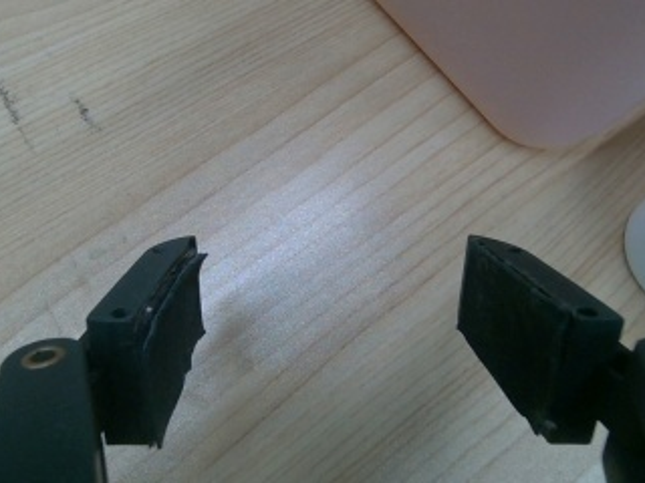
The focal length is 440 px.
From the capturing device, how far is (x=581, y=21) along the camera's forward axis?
0.113 metres

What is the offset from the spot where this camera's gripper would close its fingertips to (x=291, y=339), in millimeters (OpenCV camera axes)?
(-10, 22, 16)

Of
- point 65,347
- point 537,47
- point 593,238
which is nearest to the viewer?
point 65,347

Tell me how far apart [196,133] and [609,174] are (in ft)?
0.461

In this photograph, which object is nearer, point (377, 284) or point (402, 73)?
point (377, 284)

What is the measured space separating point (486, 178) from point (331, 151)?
0.052 metres

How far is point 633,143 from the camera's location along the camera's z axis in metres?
0.159

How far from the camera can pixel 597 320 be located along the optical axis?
0.229 ft

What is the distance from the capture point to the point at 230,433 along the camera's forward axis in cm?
12.1

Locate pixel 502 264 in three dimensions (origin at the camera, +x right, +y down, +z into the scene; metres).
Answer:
(0.035, 0.004, 0.088)

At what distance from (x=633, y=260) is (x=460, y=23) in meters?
0.092

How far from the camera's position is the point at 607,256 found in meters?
0.147

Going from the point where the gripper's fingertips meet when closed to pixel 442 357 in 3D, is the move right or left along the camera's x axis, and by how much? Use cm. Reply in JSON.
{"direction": "right", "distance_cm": 3.5}

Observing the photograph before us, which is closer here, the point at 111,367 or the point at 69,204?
the point at 111,367

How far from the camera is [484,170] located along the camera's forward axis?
151 mm

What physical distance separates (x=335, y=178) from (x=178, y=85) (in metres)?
0.065

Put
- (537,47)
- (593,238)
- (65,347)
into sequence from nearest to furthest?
(65,347), (537,47), (593,238)

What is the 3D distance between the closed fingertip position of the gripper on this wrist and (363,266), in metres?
0.027

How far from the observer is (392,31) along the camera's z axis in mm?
164

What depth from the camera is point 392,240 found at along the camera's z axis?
141 millimetres

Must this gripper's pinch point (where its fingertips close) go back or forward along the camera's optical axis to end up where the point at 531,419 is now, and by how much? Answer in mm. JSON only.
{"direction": "back", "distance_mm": 33}

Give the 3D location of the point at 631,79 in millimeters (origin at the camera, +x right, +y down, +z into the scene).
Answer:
(80, -42, 120)

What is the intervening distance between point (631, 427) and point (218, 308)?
10.0 centimetres

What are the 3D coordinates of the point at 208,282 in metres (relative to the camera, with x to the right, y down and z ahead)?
(-0.035, 0.013, 0.132)

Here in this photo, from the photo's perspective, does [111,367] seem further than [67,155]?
No

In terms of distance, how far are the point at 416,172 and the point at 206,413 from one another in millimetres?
100

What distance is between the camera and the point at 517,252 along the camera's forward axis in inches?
3.60
